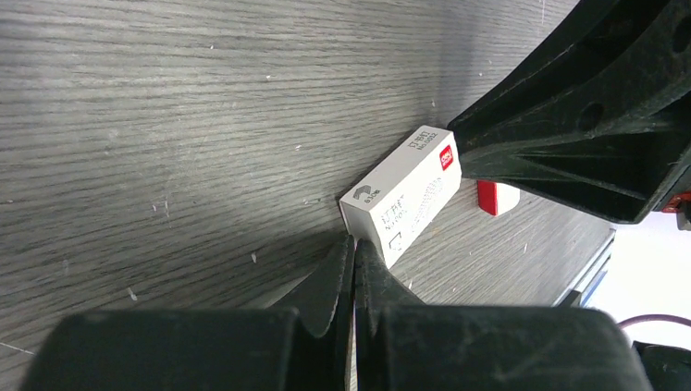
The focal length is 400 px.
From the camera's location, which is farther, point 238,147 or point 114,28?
point 238,147

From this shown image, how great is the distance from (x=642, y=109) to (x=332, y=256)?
8.8cm

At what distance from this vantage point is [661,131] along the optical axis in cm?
11.4

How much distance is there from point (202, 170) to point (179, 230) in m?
0.017

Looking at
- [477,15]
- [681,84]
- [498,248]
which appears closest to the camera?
[681,84]

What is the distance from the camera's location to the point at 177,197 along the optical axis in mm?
102

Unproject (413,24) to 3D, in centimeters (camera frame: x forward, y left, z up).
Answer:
(15.5, -2.6, 6.7)

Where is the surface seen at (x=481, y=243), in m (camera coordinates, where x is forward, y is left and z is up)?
(0.245, -0.085, -0.030)

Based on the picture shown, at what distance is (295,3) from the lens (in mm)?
116

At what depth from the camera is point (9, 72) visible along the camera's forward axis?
2.96 inches

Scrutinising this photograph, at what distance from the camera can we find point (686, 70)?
7.8cm

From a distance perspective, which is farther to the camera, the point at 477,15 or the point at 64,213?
the point at 477,15

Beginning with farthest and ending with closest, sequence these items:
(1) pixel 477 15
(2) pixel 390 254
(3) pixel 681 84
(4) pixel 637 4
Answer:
1. (1) pixel 477 15
2. (2) pixel 390 254
3. (4) pixel 637 4
4. (3) pixel 681 84

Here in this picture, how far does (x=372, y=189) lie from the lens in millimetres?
142

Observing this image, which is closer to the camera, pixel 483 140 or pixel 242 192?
pixel 242 192

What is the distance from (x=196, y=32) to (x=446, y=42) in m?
0.114

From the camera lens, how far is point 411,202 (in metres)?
0.147

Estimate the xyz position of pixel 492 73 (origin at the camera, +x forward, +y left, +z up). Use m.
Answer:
(0.211, -0.079, 0.065)

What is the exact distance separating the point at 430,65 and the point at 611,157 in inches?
3.09

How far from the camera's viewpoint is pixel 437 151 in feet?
0.500

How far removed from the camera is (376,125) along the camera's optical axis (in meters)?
0.152

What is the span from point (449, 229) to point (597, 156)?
8.6cm

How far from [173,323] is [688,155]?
4.90 inches
